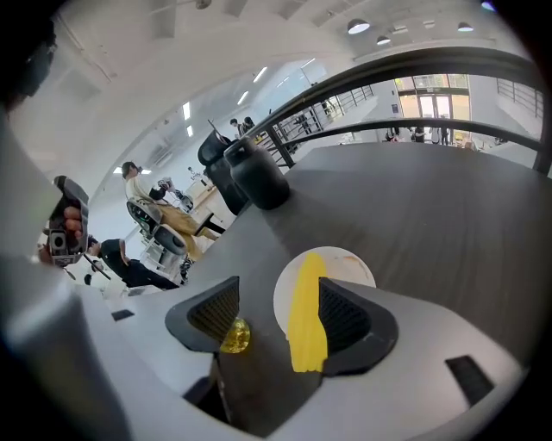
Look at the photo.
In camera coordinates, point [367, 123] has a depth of 0.385 m.
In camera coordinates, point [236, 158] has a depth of 0.317 m.
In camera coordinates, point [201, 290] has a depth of 0.062 m.
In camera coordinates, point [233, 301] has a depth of 0.080 m.
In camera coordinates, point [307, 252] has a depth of 0.230 m.
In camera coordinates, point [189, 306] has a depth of 0.047 m.
